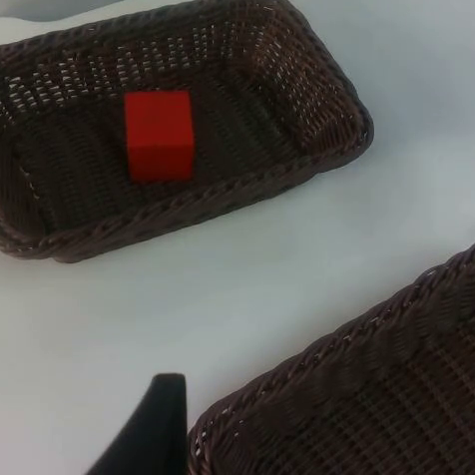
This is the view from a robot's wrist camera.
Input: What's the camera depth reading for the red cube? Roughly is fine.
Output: 45 cm
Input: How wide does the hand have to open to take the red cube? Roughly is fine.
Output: 5 cm
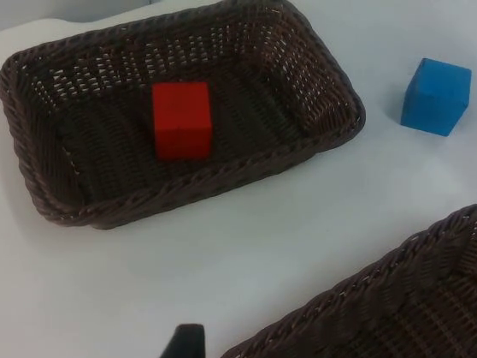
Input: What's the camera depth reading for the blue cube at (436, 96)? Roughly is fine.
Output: 50 cm
